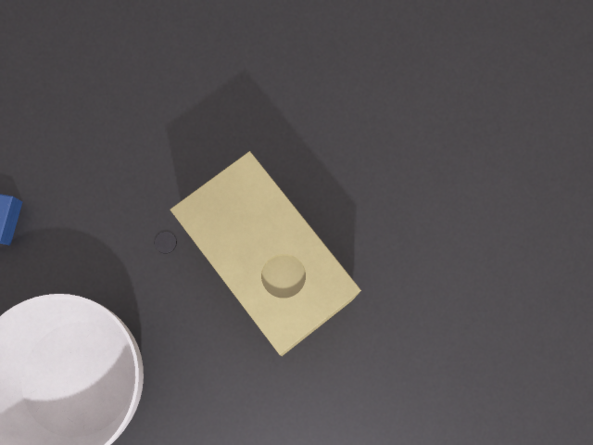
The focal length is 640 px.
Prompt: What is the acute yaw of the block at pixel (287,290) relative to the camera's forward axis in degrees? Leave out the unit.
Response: 38

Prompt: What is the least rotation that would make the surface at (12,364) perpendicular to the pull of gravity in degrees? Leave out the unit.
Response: 65

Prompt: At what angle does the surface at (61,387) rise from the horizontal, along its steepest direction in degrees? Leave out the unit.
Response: 0

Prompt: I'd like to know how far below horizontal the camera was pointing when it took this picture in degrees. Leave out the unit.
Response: 77

